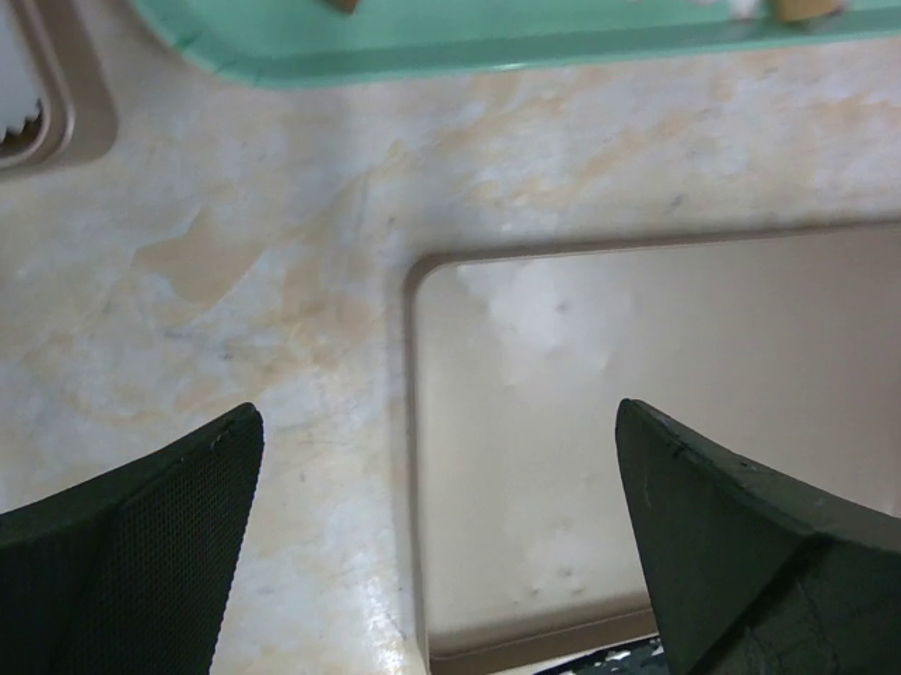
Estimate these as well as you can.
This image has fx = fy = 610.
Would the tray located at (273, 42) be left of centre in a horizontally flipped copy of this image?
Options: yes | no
no
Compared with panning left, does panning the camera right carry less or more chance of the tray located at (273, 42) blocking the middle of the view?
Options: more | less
less
